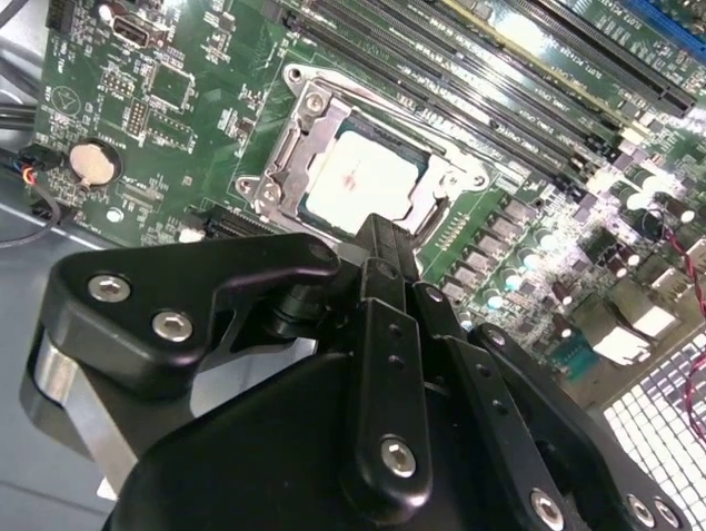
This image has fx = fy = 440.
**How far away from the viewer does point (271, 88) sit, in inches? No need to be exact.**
7 inches.

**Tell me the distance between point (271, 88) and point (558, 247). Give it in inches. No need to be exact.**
Just about 6 inches.

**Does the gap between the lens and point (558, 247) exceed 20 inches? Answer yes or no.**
no

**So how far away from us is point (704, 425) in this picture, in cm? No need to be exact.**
It's roughly 18 centimeters from the lens.

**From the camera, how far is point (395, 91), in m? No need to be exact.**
Maybe 0.19 meters.

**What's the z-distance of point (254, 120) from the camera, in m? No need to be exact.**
It's roughly 0.19 meters from the lens.

